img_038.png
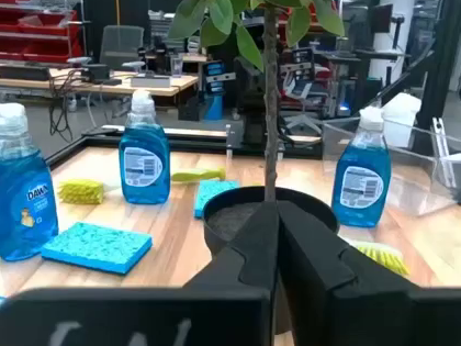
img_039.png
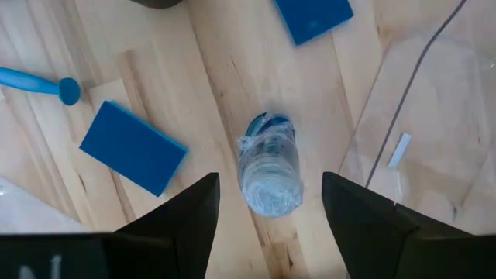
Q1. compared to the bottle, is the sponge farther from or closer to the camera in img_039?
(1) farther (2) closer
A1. (1)

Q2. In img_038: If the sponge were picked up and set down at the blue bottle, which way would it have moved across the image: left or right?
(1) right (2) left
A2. (1)

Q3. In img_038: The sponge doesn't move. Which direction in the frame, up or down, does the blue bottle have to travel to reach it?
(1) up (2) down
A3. (2)

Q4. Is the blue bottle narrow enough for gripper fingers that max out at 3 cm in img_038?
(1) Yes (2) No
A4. (2)

